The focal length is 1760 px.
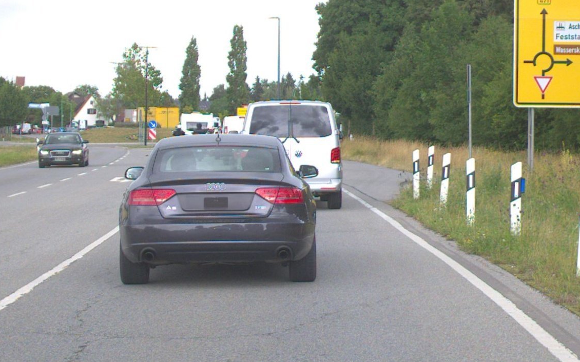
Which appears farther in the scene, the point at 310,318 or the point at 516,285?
the point at 516,285

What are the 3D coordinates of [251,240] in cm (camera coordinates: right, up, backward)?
(-34, -51, -1540)

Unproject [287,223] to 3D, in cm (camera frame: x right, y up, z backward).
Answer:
(-2, -37, -1550)

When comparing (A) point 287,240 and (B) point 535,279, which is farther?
(B) point 535,279

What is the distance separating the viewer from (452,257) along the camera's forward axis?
64.6 feet

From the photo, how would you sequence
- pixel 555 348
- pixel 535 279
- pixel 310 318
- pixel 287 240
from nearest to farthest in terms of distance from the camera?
1. pixel 555 348
2. pixel 310 318
3. pixel 287 240
4. pixel 535 279

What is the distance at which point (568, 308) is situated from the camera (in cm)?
1418

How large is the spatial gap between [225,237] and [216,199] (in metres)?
0.35

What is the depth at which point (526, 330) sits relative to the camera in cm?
1269

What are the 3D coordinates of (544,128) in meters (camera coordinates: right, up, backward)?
(10.28, 2.08, -70.85)

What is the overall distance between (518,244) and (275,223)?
5.69 m

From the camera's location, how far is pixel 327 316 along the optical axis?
13.8 meters

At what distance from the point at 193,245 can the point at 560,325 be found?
3.74 m

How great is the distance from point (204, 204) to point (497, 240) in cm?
551

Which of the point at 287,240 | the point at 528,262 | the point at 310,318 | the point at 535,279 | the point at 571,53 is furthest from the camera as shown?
the point at 571,53

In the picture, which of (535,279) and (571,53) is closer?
(535,279)

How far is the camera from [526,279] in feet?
55.0

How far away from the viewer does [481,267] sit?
18.2m

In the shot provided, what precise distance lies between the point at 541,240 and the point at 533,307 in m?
7.11

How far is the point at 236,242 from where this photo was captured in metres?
15.3

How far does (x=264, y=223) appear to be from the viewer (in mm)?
15496

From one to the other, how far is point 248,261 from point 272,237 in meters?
0.32

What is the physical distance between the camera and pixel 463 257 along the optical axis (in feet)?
64.3
